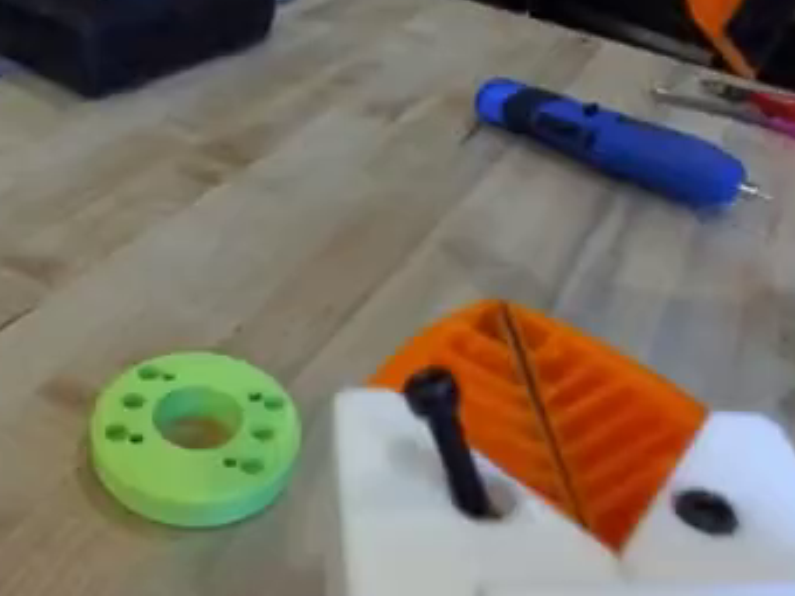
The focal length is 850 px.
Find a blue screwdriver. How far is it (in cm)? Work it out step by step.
Position in the image: (609, 146)
Endpoints: (477, 92), (741, 189)
Apparent size = sqrt((741 - 477)**2 + (189 - 92)**2) = 281 px
Real size ~ 20.8 cm
Distance = focal length * real size / apparent size = 850 * 20.8 / 281 = 62.9 cm
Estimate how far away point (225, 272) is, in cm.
48.7
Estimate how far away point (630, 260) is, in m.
0.555
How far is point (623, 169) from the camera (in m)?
0.635
